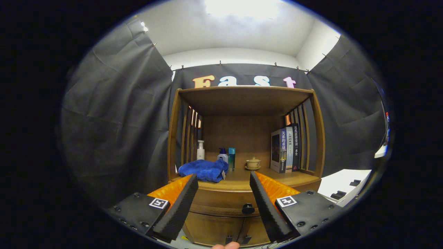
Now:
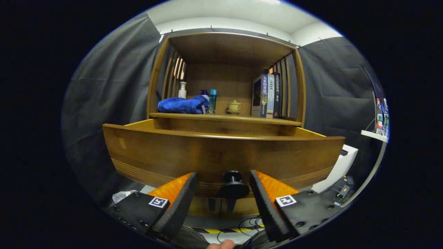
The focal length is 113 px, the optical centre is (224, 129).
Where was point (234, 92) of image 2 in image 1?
[252, 145]
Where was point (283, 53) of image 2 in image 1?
[300, 99]
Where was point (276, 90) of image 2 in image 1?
[295, 144]
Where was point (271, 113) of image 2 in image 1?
[290, 168]
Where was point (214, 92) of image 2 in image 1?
[232, 152]
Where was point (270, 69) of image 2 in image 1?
[287, 115]
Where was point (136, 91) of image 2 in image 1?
[153, 136]
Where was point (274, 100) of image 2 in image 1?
[293, 155]
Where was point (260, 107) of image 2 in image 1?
[279, 164]
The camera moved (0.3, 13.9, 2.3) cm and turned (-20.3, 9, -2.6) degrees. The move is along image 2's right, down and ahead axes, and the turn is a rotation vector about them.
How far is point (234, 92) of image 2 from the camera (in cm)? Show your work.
Same point in image 1: (252, 145)
Lens distortion: too large to triangulate
Estimated depth: about 66.8 cm
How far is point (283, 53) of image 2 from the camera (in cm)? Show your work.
Same point in image 1: (300, 99)
Lens distortion: too large to triangulate
Estimated depth: about 36.9 cm
